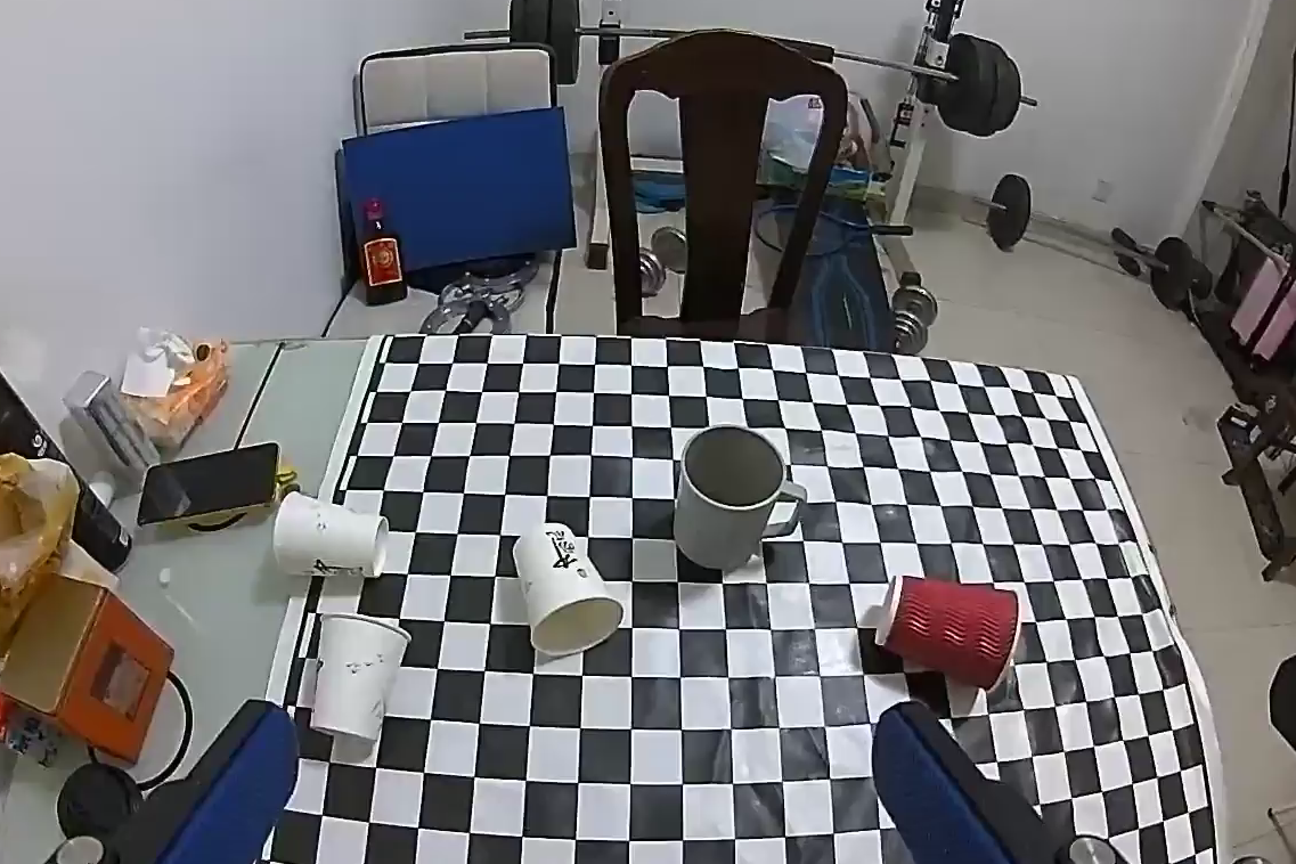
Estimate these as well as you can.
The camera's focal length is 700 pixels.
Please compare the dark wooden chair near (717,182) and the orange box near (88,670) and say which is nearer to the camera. The orange box
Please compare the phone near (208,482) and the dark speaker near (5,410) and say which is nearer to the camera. The dark speaker
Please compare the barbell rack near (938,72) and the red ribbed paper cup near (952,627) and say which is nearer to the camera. The red ribbed paper cup
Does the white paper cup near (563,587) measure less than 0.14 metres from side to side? Yes
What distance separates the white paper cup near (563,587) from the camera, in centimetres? 52.7 centimetres
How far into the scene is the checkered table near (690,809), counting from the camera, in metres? 0.489 metres
